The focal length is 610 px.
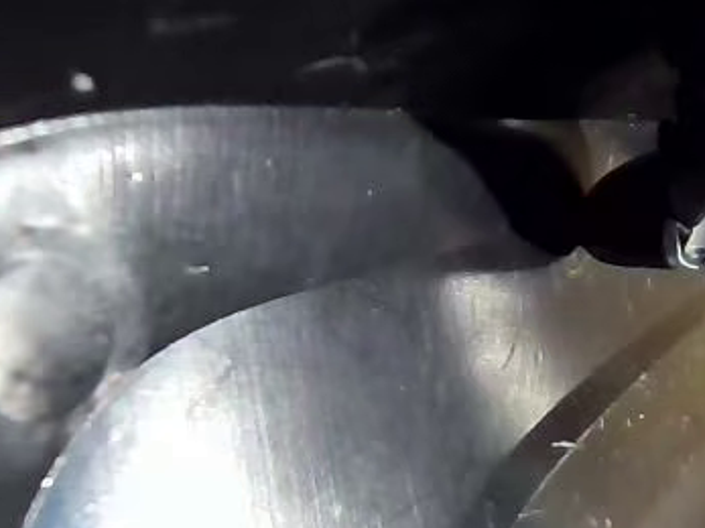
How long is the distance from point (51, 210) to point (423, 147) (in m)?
0.049

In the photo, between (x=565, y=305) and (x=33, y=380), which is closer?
(x=33, y=380)

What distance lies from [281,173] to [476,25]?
3.3cm

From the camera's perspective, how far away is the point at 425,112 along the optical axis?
0.291 feet

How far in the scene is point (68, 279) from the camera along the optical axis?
8.1cm

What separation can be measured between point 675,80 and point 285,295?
0.060 m

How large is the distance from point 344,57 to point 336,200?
2.0 cm

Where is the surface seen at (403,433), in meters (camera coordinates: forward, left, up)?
(0.097, -0.008, -0.027)

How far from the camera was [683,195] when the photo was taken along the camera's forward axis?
7.0 cm

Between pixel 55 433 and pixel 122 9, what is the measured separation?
0.164ft

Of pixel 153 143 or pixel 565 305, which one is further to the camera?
pixel 565 305

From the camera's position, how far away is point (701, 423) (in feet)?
0.391

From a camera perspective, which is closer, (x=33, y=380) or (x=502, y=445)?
(x=33, y=380)

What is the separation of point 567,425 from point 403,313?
4.0 cm

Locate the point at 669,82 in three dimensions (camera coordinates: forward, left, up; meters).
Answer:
(0.074, -0.041, 0.024)

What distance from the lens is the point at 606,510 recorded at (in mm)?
110

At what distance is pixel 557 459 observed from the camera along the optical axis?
0.344 feet

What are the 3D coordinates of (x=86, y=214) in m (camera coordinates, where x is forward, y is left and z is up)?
(0.081, 0.032, 0.006)

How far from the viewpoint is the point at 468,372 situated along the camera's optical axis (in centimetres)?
10.2

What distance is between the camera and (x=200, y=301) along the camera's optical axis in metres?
0.088

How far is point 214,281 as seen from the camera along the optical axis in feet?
0.289
